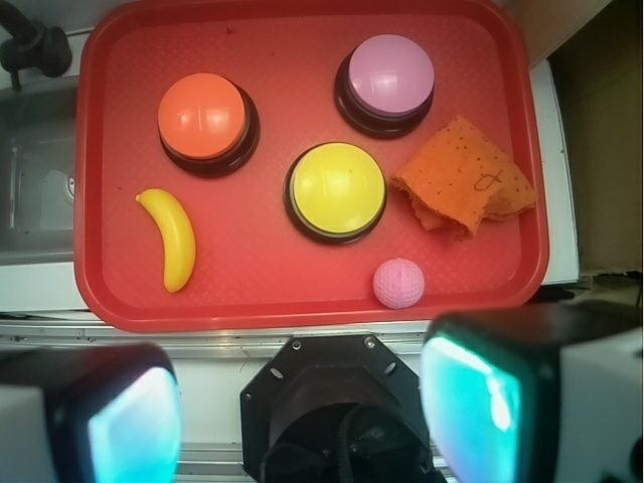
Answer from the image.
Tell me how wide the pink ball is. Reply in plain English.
The pink ball: about 0.041 m.
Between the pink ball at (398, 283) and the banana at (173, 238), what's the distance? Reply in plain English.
I'd say 0.183 m.
